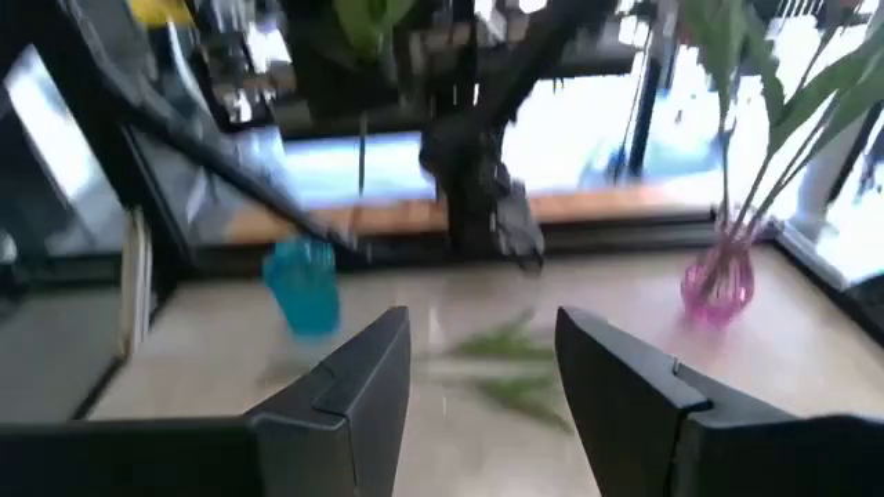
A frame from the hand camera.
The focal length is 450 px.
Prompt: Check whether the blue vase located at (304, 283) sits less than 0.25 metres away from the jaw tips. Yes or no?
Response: no

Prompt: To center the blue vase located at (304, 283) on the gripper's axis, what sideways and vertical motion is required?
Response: left 0.150 metres / down 0.126 metres

